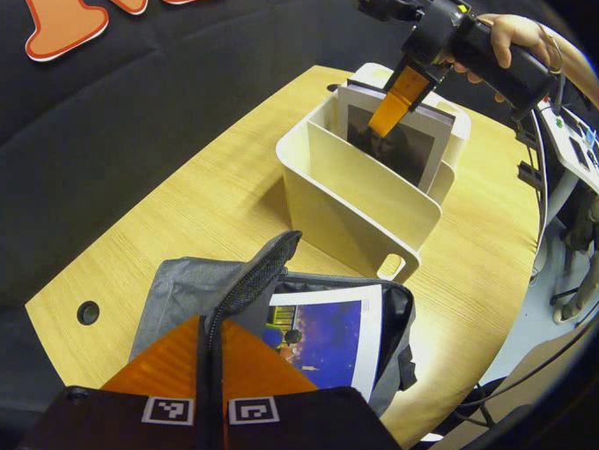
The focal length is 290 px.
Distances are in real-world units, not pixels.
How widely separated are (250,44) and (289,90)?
0.269 meters

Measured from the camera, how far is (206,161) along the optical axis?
61.1cm

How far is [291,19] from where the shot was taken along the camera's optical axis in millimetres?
554

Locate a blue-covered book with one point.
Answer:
(331, 333)

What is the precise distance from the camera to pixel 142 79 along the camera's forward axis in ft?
1.147

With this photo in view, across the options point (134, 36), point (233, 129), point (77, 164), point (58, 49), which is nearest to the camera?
point (58, 49)

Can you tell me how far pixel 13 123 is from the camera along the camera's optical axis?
0.202m

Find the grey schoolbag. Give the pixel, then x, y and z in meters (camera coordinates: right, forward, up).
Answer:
[186, 289], at (-0.173, 0.410, -0.120)

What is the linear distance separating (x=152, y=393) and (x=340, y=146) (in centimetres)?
39.6

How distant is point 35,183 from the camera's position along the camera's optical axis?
0.947 feet

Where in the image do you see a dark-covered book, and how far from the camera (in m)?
(406, 144), 0.358 m

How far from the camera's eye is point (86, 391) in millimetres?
51

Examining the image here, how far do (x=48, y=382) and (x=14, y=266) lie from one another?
1.120ft

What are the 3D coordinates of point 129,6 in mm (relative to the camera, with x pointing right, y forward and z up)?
(-203, 231, 361)

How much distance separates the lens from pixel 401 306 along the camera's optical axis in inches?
14.31

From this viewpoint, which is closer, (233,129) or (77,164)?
(77,164)

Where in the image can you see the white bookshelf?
[344,192]

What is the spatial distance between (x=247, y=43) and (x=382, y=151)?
401 millimetres

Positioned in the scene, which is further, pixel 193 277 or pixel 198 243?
pixel 198 243

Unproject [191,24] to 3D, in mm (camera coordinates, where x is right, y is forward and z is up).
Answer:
(-150, 346, 397)

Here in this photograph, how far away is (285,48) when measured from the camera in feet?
2.025
